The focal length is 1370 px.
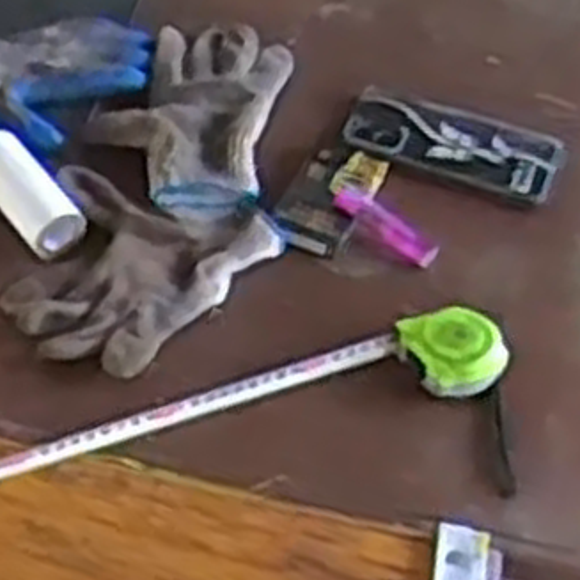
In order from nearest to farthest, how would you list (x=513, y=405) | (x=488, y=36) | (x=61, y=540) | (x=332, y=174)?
(x=61, y=540)
(x=513, y=405)
(x=332, y=174)
(x=488, y=36)

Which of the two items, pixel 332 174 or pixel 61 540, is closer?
pixel 61 540

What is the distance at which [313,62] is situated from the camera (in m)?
1.100

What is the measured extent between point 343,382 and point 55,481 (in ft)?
0.629

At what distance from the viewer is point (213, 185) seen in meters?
0.970

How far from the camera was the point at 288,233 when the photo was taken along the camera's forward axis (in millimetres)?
966

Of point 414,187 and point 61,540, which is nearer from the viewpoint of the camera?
point 61,540

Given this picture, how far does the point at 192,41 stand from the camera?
3.544 ft

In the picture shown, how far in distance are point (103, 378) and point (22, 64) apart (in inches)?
12.01

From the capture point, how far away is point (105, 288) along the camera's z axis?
913 mm

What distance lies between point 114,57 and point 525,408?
0.413m

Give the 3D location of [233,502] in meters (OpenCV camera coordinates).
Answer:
(-0.035, 0.127, 0.834)

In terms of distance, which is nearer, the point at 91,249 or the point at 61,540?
the point at 61,540

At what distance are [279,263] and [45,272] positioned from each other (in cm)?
16.2

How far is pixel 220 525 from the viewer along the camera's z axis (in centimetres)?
82.5

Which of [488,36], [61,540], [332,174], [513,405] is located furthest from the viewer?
[488,36]

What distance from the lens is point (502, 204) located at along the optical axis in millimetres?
1007

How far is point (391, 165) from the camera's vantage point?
1.008 meters

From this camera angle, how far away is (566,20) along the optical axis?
1148 millimetres

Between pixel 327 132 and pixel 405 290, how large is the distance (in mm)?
221

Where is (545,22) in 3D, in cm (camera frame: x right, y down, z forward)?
(21.2, -22.4, 115.5)

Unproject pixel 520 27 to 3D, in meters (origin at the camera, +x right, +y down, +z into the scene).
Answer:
(0.191, -0.218, 1.149)

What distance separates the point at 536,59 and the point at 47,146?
40.0 centimetres
